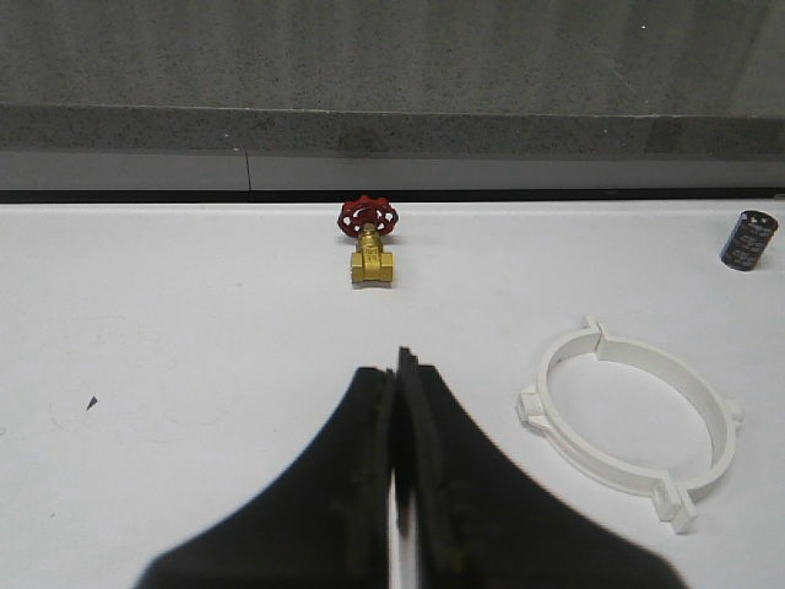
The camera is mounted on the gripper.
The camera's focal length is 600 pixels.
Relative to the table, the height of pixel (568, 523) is 26 centimeters.
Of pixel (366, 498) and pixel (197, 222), pixel (366, 498) is higher.
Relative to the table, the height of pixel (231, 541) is 26 centimeters.
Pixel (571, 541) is 26 centimeters above the table.
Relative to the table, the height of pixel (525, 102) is 10 centimeters.
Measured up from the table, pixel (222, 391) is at 0 centimeters.
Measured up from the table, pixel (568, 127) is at 9 centimeters.
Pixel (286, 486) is 26 centimeters above the table.
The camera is 33 centimeters above the table.
